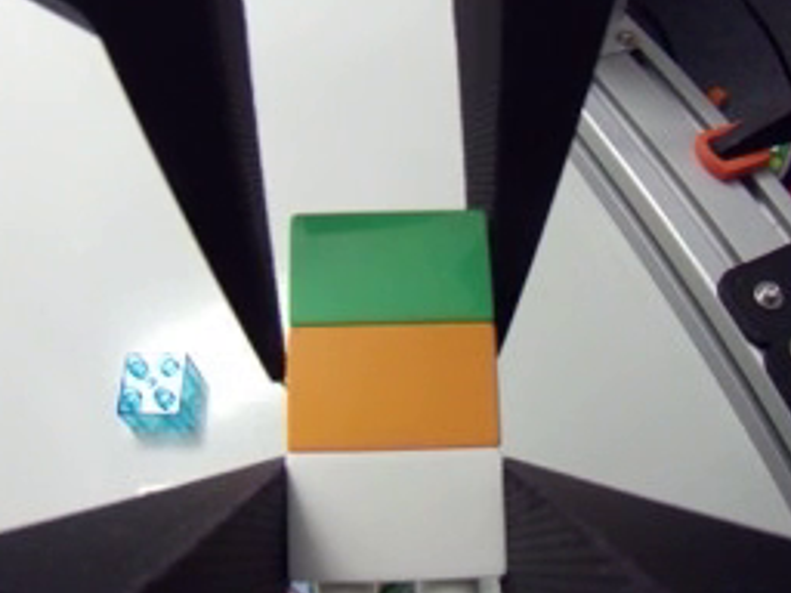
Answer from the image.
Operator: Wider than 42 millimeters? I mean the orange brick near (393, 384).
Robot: no
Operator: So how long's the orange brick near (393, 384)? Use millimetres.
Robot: 30 millimeters
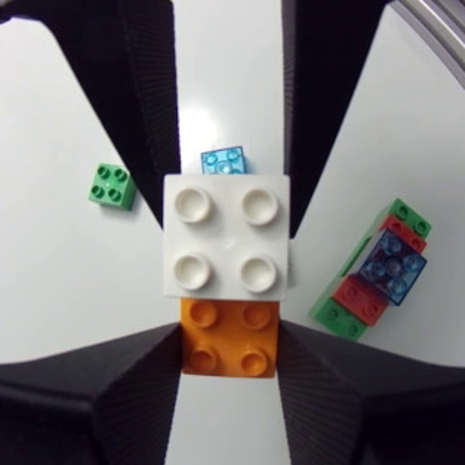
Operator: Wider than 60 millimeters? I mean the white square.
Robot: no
